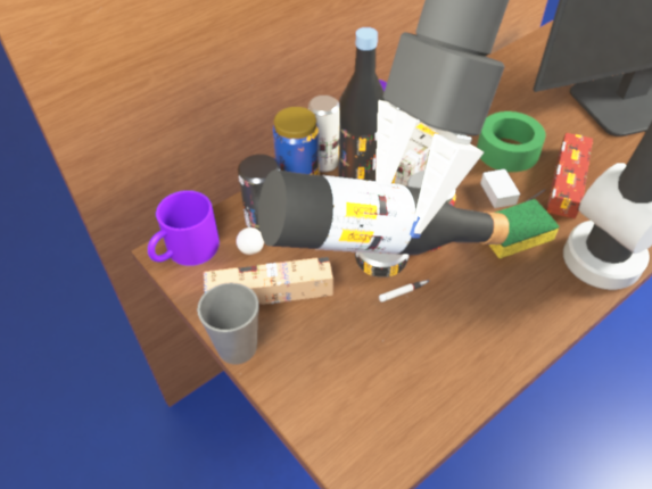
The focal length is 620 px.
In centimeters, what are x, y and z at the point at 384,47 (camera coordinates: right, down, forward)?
(13.7, -46.7, 148.4)

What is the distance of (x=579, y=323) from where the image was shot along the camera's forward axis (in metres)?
0.919

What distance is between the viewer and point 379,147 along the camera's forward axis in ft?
1.839

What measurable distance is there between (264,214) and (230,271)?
1.454 feet

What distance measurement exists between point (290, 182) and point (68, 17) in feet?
2.227

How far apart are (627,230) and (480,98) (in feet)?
1.697

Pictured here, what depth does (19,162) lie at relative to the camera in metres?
2.530

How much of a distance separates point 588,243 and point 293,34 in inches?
27.94

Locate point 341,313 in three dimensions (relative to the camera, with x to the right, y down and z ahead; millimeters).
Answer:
(24, 104, 934)

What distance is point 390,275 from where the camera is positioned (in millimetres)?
972

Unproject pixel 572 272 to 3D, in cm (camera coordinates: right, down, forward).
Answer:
(38.8, 4.4, 97.6)

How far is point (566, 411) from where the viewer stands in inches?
70.89

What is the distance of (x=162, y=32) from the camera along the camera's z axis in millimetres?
1077

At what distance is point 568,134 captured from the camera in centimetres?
114.1

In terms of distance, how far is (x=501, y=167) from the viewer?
1.131m

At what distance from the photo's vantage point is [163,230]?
948 millimetres
